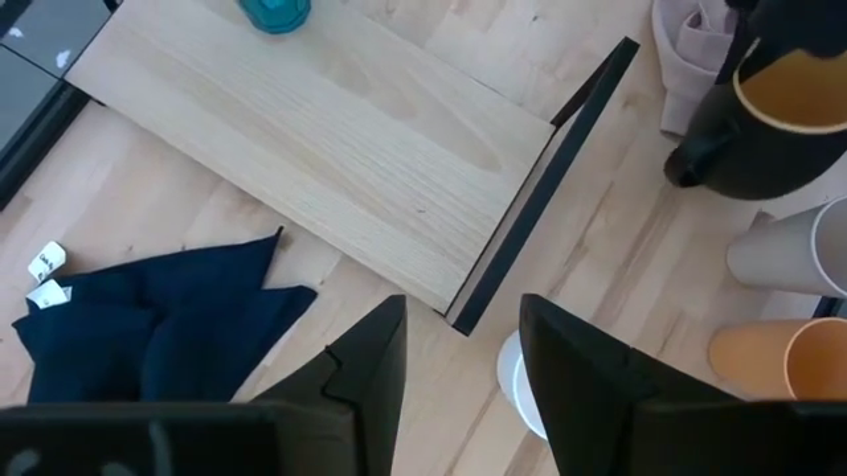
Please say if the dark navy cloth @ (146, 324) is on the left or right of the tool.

Left

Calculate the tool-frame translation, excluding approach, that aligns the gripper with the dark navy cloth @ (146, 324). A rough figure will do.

Left: 10in, down: 5in

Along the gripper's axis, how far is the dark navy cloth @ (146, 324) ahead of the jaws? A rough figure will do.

9in

